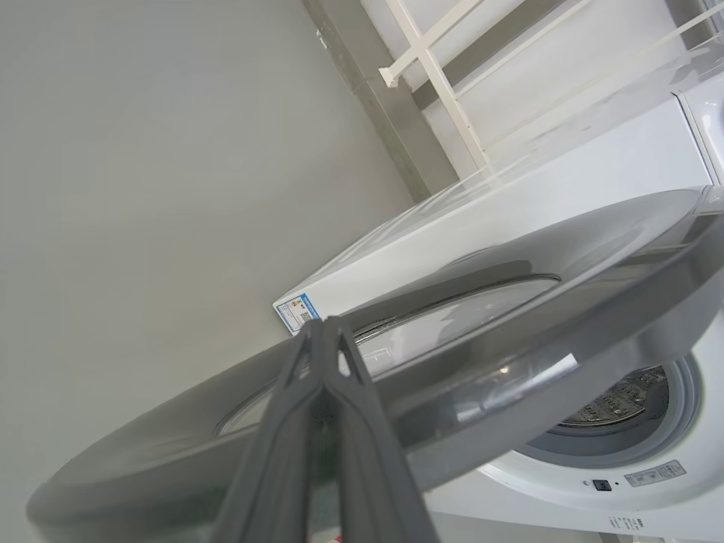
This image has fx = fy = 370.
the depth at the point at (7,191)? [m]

about 0.477 meters

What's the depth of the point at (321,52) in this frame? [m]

about 1.033 meters

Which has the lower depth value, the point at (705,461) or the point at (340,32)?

the point at (705,461)

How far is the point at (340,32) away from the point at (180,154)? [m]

about 0.592 meters

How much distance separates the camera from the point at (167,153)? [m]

about 0.665 meters

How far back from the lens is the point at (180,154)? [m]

about 0.683 meters

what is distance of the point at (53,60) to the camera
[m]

about 0.552 meters

